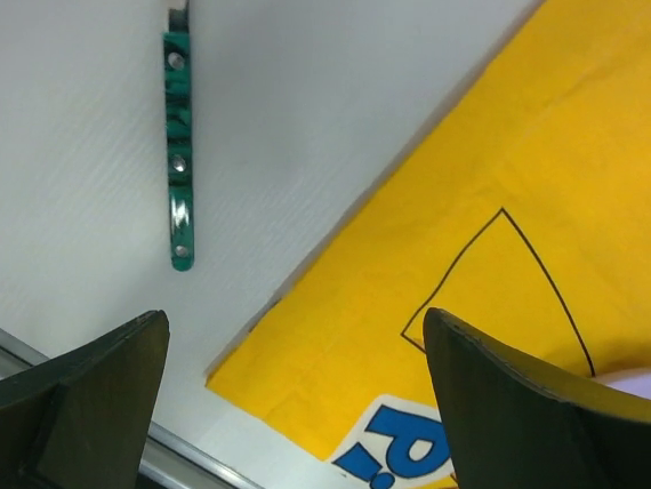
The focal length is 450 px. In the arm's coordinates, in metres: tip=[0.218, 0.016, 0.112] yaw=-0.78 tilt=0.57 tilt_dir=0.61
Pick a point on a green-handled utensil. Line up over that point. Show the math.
Green-handled utensil: pixel (181, 160)
Going straight down, the gripper lands at: (275, 242)
Error right in the image ≈ -0.046 m
Error up in the image ≈ 0.046 m
Image right, in the arm's axes = (cos(yaw), sin(yaw)) = (cos(-0.78), sin(-0.78)) = (0.711, -0.703)
Image up, in the arm's axes = (-sin(yaw), cos(yaw)) = (0.703, 0.711)
Move = error right × image right + error up × image up = -0.046 × (0.711, -0.703) + 0.046 × (0.703, 0.711) = (0.000, 0.065) m
Target = tip + move = (0.218, 0.016) + (0.000, 0.065) = (0.218, 0.081) m
Distance to move = √(0.000² + 0.065²) = 0.065 m
Already lined up (within 0.02 m)? 0.065 ≥ 0.02, so no
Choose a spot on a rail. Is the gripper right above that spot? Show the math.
Rail: pixel (189, 463)
Going straight down, the gripper lands at: (275, 242)
Error right in the image ≈ -0.060 m
Error up in the image ≈ -0.152 m
Image right, in the arm's axes = (cos(yaw), sin(yaw)) = (cos(-0.78), sin(-0.78)) = (0.711, -0.703)
Image up, in the arm's axes = (-sin(yaw), cos(yaw)) = (0.703, 0.711)
Move = error right × image right + error up × image up = -0.060 × (0.711, -0.703) + (-0.152) × (0.703, 0.711) = (-0.150, -0.066) m
Target = tip + move = (0.218, 0.016) + (-0.150, -0.066) = (0.068, -0.050) m
Distance to move = √((-0.150)² + (-0.066)²) = 0.164 m
Lined up (within 0.02 m)? 0.164 ≥ 0.02, so no
